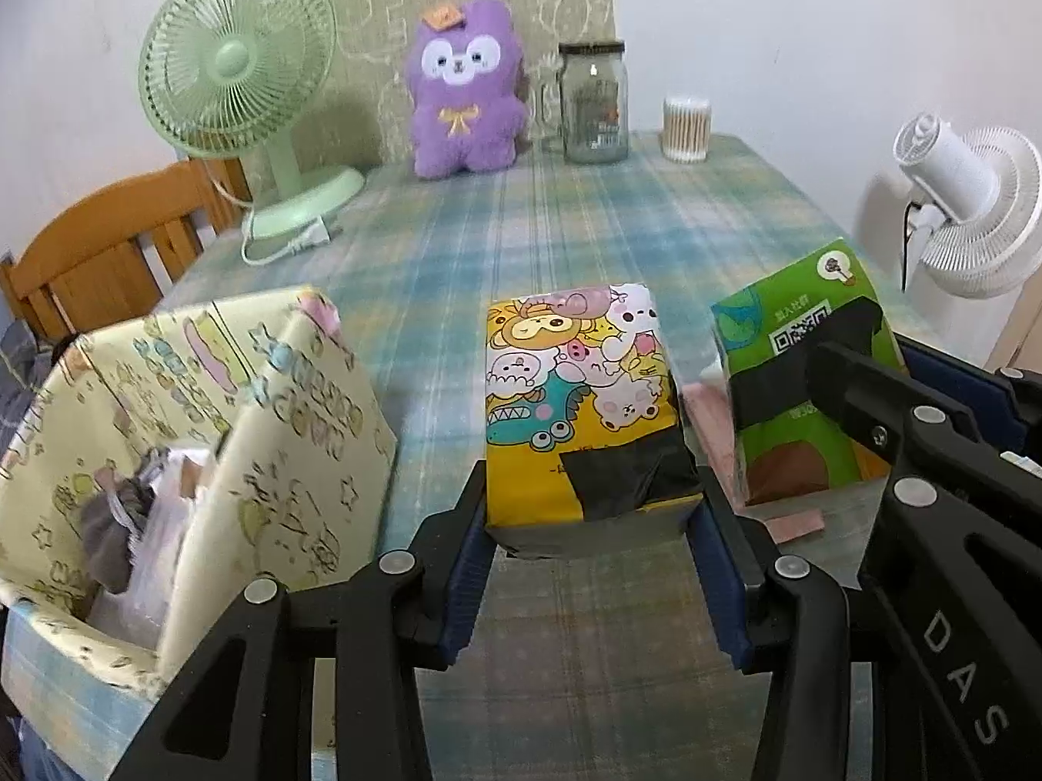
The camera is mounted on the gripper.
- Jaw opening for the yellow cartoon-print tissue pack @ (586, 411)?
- 1.8 inches
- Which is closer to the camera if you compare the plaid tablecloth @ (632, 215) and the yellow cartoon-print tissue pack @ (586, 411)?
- the yellow cartoon-print tissue pack
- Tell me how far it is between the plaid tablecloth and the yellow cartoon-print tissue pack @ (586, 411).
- 12.5 inches
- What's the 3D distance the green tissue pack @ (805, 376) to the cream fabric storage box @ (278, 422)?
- 6.1 inches
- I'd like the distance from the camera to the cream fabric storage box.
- 4.7 inches
